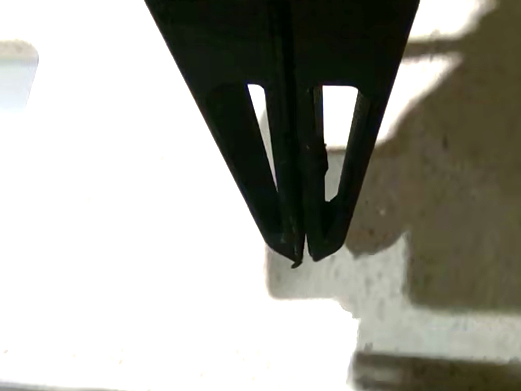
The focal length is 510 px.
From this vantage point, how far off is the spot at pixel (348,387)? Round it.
Approximately 6 inches.
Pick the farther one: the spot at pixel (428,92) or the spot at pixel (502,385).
Farther: the spot at pixel (428,92)
